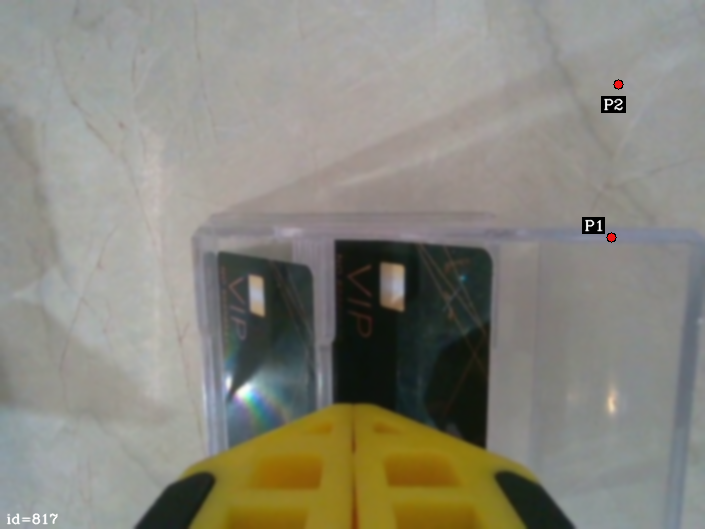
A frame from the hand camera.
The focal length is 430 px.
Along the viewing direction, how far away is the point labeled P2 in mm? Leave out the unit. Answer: 127
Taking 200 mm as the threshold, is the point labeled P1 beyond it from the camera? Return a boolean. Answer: False
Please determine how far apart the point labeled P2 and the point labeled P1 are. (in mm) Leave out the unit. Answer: 45
